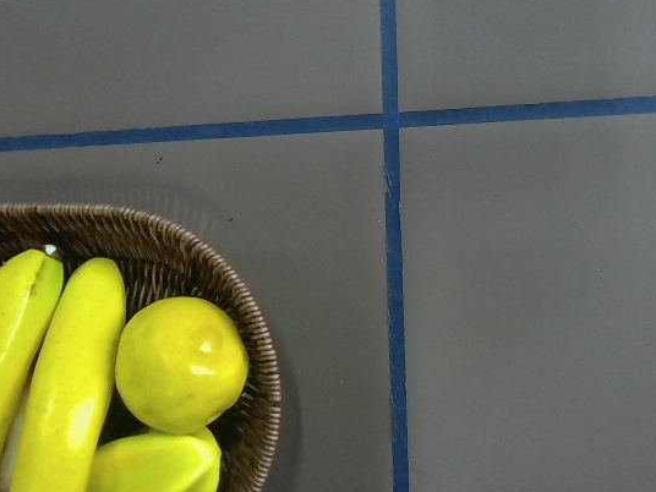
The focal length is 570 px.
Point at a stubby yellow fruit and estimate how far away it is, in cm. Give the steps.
Position in the image: (182, 361)
Edges: (149, 304), (209, 422)
Size in pixels = √((209 - 149)² + (422 - 304)²) = 132 px
True size ≈ 7.5 cm
Depth = focal length · true size / size in pixels = 570 · 7.5 / 132 = 32.4 cm
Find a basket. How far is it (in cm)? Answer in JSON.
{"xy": [163, 261], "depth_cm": 36.8}
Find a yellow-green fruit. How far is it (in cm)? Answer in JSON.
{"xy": [156, 479], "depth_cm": 31.5}
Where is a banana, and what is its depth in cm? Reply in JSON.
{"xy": [71, 389], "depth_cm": 30.1}
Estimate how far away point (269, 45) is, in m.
0.38
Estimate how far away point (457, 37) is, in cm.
36.1
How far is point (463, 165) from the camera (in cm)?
36.1
